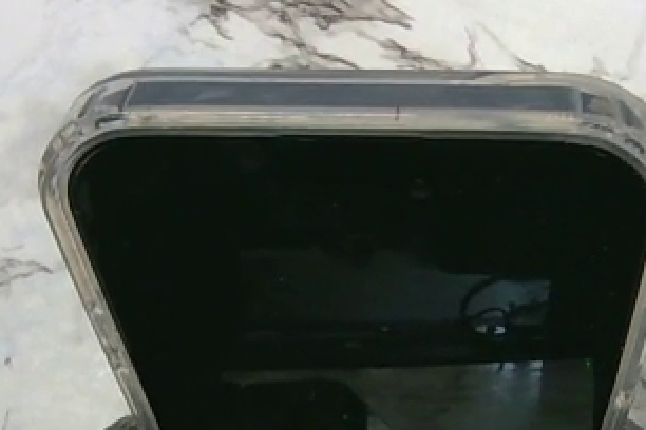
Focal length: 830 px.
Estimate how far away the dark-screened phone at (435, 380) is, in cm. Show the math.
Real span: about 7.6 cm
Edge pixels: (117, 377), (636, 383)
Apparent span = sqrt((636 - 117)^2 + (383 - 377)^2) = 519 px
Distance from the camera = focal length * real span / apparent span = 830 * 7.6 / 519 = 12.2 cm
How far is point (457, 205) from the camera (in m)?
0.098
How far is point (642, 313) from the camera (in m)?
0.109
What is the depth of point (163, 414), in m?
0.127
